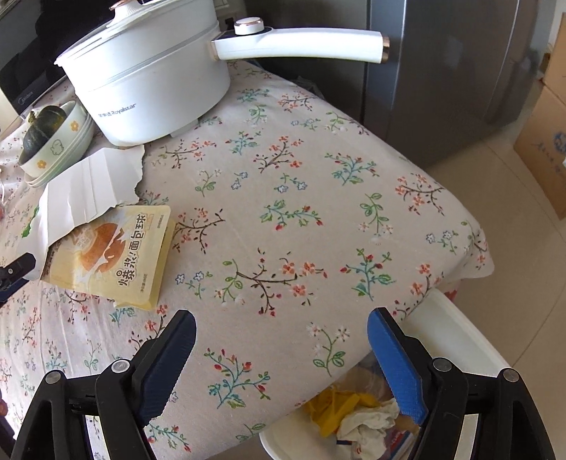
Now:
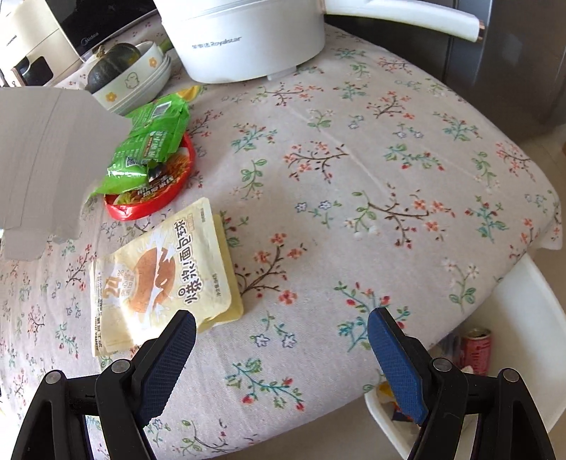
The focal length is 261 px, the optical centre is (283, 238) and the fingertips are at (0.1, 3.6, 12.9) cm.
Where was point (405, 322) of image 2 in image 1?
[265, 386]
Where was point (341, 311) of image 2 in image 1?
[210, 374]
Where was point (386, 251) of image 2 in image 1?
[250, 319]
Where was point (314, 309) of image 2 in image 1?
[189, 371]
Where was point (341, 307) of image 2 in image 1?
[210, 370]
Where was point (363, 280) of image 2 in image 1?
[228, 347]
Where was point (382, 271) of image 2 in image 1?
[245, 339]
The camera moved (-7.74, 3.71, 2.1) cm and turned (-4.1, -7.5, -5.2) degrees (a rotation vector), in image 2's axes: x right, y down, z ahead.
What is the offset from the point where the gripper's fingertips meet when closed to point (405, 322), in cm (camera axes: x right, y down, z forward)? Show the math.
Match in image 1: (265, 386)
Lens distortion: too large to triangulate
Estimated depth: about 14.9 cm
Right of the camera: about 7.8 cm
Down from the camera: about 5.5 cm
Offset = (right, down, depth) - fingertips = (7.8, 5.5, 14.9) - (0.1, 3.6, 12.9) = (7.7, 1.9, 2.0) cm
Between the fingers? no
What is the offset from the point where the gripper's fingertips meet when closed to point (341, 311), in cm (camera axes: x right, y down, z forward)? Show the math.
Match in image 1: (210, 374)
Lens distortion: too large to triangulate
Estimated depth: about 16.1 cm
Right of the camera: about 3.7 cm
Down from the camera: about 4.8 cm
Offset = (right, down, depth) - fingertips = (3.7, 4.8, 16.1) - (0.1, 3.6, 12.9) = (3.6, 1.2, 3.2) cm
Between the fingers? no
